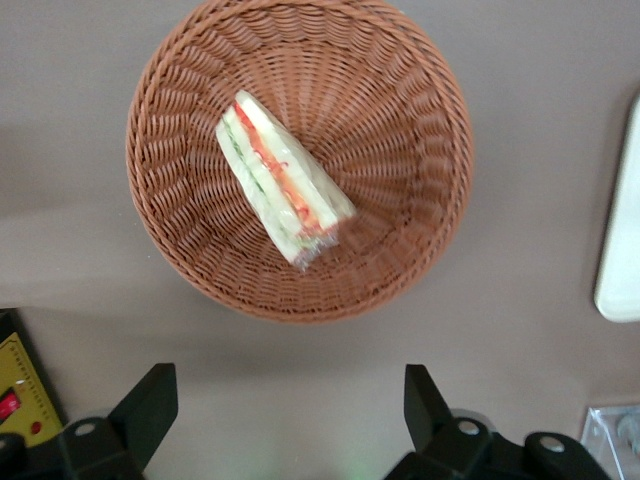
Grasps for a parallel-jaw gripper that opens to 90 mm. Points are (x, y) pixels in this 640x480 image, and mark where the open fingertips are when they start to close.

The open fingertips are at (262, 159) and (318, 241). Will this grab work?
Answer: No

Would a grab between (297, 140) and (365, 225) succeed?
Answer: No

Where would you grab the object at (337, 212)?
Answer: [[255, 232], [330, 169]]

